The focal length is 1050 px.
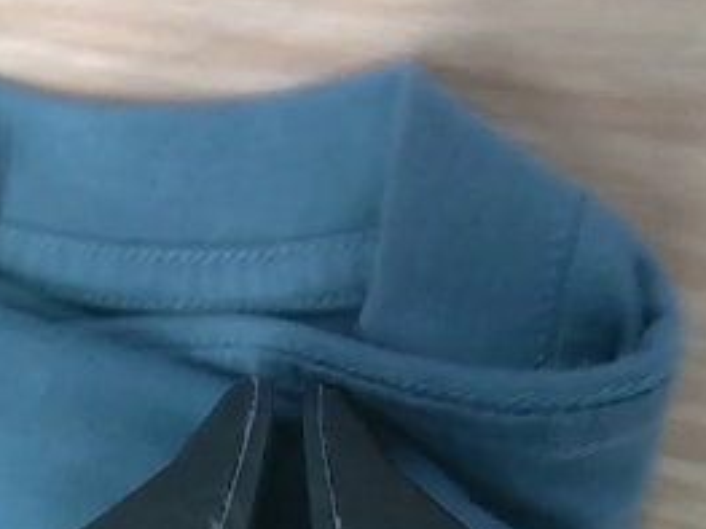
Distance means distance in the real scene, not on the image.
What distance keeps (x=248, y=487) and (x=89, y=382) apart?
0.051m

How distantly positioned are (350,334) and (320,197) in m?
0.019

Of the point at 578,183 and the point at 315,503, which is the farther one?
the point at 578,183

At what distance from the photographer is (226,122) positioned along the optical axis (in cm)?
14.9

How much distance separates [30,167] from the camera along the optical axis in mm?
159

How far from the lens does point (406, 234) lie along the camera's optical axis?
13.6cm

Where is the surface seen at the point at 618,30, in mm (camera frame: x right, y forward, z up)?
(32, 129, 28)

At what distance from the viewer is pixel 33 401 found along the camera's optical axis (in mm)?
152

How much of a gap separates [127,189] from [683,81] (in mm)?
78

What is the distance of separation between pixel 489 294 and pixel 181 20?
0.059 metres

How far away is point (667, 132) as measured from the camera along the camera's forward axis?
130mm

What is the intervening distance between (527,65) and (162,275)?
0.058 meters

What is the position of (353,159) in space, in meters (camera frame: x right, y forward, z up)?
(0.000, 0.141, 0.014)

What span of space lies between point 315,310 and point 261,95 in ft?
0.103

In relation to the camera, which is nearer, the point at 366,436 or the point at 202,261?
the point at 366,436

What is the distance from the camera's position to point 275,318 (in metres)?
0.145

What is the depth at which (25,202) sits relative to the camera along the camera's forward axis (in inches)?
6.26

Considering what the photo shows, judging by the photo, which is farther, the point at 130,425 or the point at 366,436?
the point at 130,425

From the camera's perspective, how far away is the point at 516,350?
0.440ft

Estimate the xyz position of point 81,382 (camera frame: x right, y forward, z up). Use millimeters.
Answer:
(-39, 150, -17)

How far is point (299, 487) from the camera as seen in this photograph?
0.444ft
